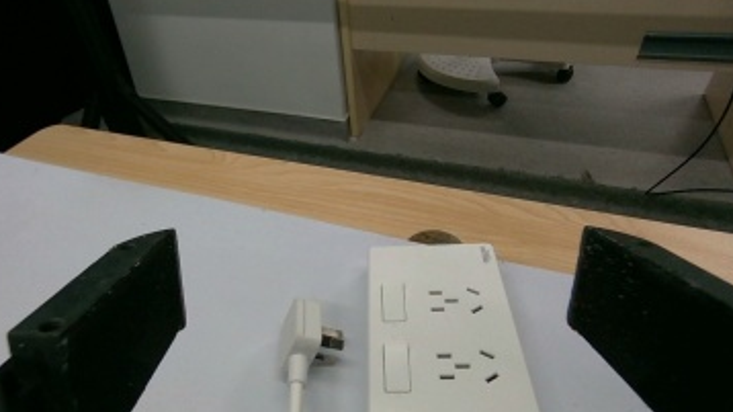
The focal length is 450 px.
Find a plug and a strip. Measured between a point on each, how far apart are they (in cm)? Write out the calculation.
Plug: at (308, 333), depth ~ 25.1 cm
Strip: at (447, 382), depth ~ 23.3 cm
Offset in the image plane ~ 7.7 cm
Depth offset = 25.1 - 23.3 = 1.8 cm
Straight-line distance = sqrt(offset in the image plane**2 + depth offset**2) = sqrt(7.7**2 + 1.8**2) = 7.9 cm
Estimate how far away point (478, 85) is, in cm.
169.5
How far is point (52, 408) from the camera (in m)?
0.060
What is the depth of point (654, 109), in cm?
159.6
